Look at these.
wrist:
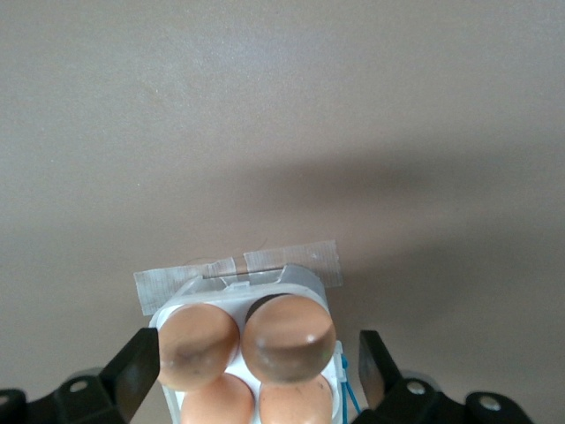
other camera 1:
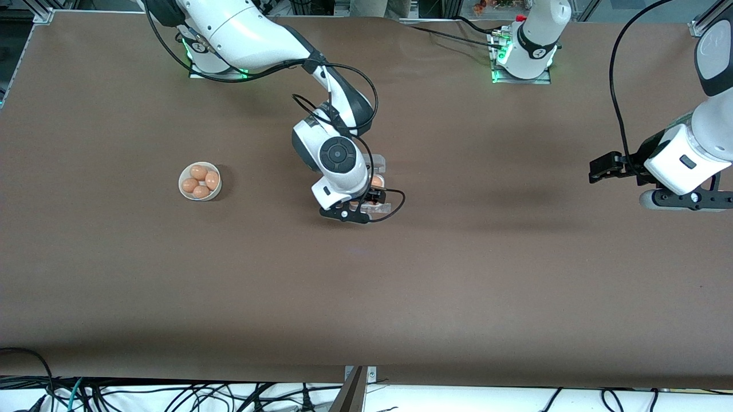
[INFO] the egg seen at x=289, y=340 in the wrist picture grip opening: 5 centimeters
